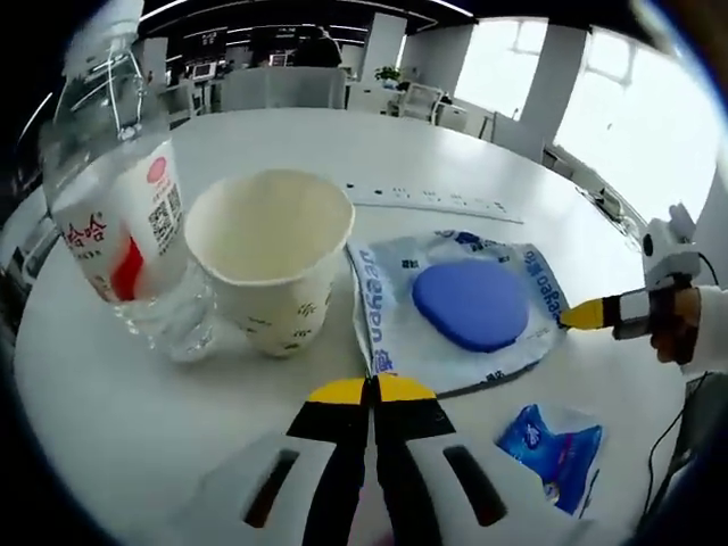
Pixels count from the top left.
What's the distance to the spot at (x=487, y=217) from the camera position? Answer in a sentence. Looking through the camera, the spot at (x=487, y=217) is about 11.3 in away.
Estimate the distance between the camera and the white power strip at pixel (x=438, y=199). Answer in a sentence. In camera coordinates, the white power strip at pixel (x=438, y=199) has a depth of 11.4 in.
Q: distance between the white round table at pixel (x=284, y=148) and the white power strip at pixel (x=438, y=199)? Answer in a sentence. Measured in 3D, the distance from the white round table at pixel (x=284, y=148) to the white power strip at pixel (x=438, y=199) is 9.9 in.
Quick one: depth of the white round table at pixel (x=284, y=148)? Answer in a sentence. Measured from the camera, the white round table at pixel (x=284, y=148) is 13.1 in away.
Along the viewing direction, how far away is the spot at (x=334, y=224)? Answer in a sentence. From the viewpoint of this photo, the spot at (x=334, y=224) is 4.0 in away.
